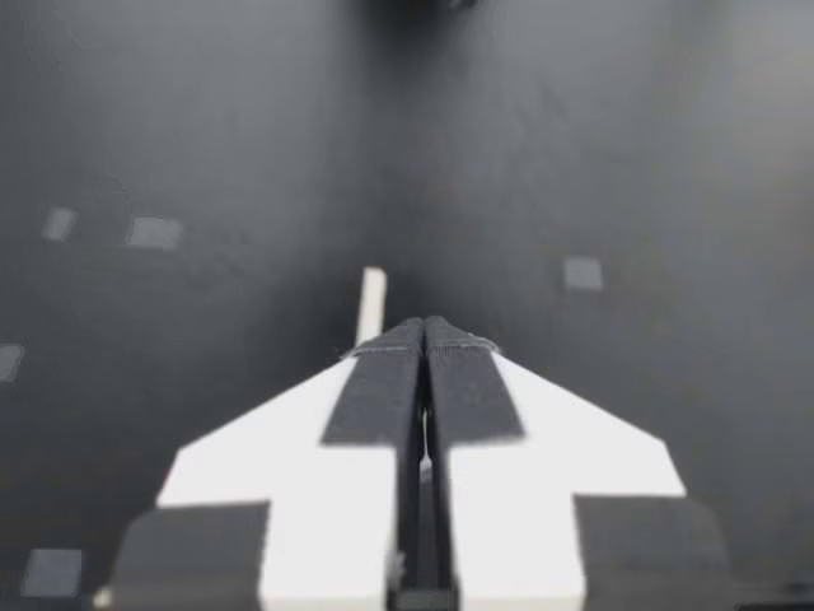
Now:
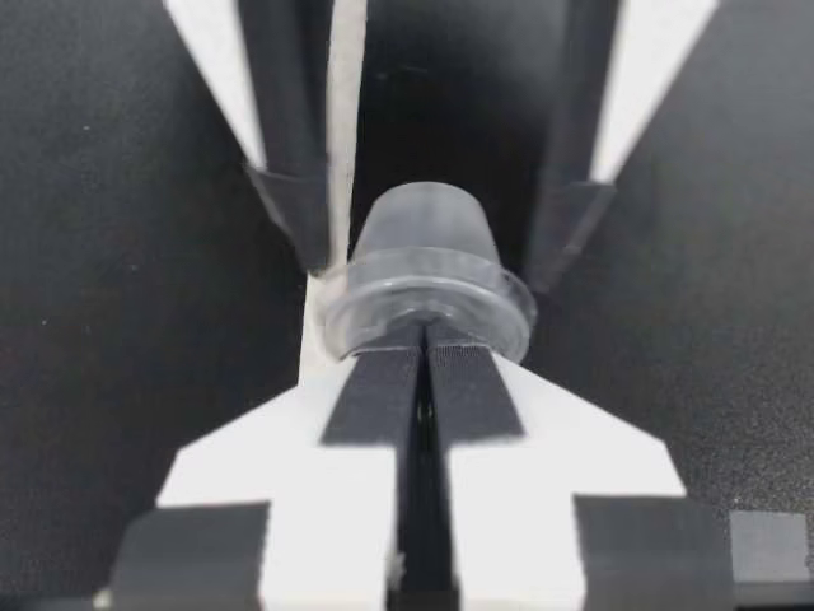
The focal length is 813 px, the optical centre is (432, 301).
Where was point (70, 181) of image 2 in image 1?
[217, 393]
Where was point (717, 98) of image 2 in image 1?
[577, 349]
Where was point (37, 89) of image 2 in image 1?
[200, 345]
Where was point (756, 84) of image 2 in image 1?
[598, 342]
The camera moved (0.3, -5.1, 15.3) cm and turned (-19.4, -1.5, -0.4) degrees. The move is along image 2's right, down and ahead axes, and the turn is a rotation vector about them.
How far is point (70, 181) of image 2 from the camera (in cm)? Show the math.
Match in image 1: (217, 393)
Lens distortion: small
With the camera's turn undone = (217, 393) rotated by (19.4, 1.5, 0.4) degrees = (236, 113)
Parallax in x = 236 − 70 = 166 px
Pixels from centre = 236 − 432 = -196 px
Depth = (focal length × move right − pixels from centre × move ahead) / parallax = (813 × 0.3 − (-196) × 15.3) / 166 = (243.9 − (-2998.8)) / 166 = 3242.7 / 166 = 19.5 cm
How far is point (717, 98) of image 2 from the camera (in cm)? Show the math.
Match in image 1: (577, 349)
Lens distortion: small
With the camera's turn undone = (577, 349) rotated by (19.4, 1.5, 0.4) degrees = (606, 68)
Parallax in x = 606 − 717 = -111 px
Pixels from centre = 606 − 432 = 174 px
Depth = (focal length × move right − pixels from centre × move ahead) / parallax = (813 × 0.3 − 174 × 15.3) / (-111) = (243.9 − 2662.2) / (-111) = -2418.3 / (-111) = 21.8 cm
